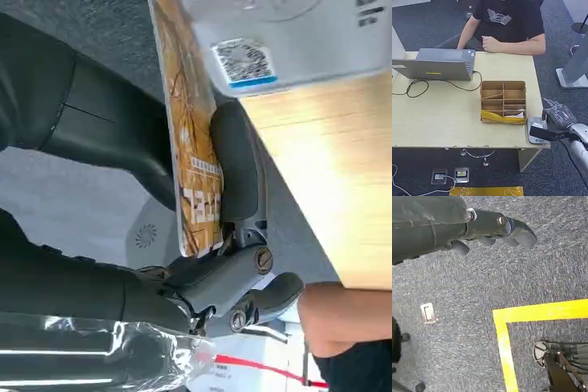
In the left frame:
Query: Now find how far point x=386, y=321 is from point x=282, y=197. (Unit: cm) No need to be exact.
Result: 144 cm
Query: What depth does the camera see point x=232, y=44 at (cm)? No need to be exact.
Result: 15 cm
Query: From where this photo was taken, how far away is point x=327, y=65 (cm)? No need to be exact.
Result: 15 cm
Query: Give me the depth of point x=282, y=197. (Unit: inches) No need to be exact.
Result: 75 in
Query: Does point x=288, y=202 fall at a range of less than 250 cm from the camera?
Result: Yes
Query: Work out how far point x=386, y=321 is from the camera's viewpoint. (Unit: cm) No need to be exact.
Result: 47 cm
